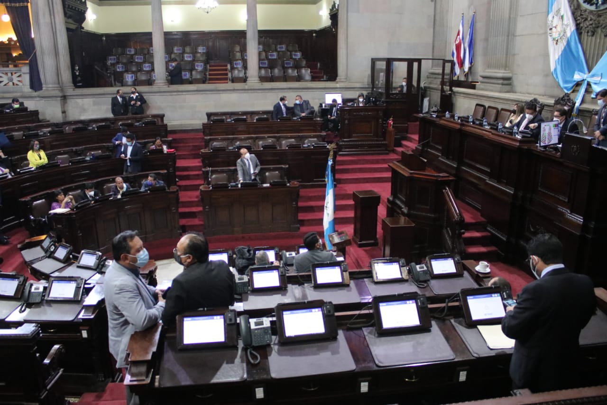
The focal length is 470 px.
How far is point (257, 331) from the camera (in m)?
2.982
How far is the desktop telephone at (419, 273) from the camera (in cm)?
421.1
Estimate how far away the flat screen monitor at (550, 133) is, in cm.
601.2
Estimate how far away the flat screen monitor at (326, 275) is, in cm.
410.2
